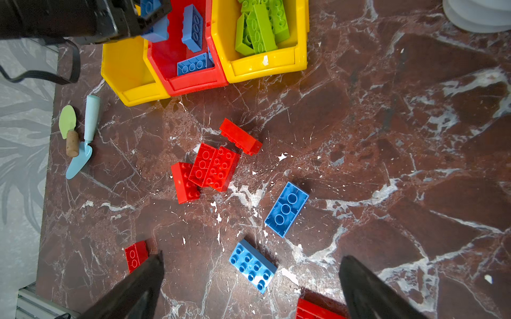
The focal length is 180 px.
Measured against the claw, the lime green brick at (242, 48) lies left.
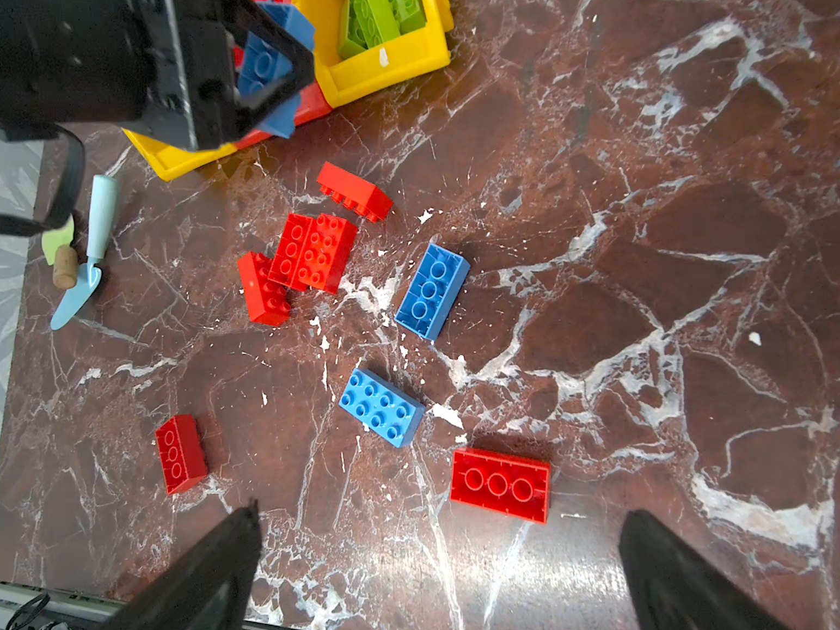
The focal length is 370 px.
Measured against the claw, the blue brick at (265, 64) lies left.
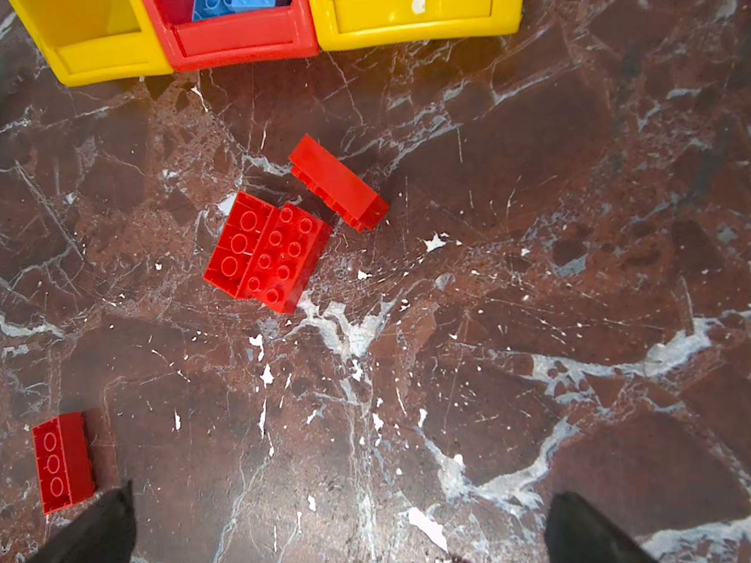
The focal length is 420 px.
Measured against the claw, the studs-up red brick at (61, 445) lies left.
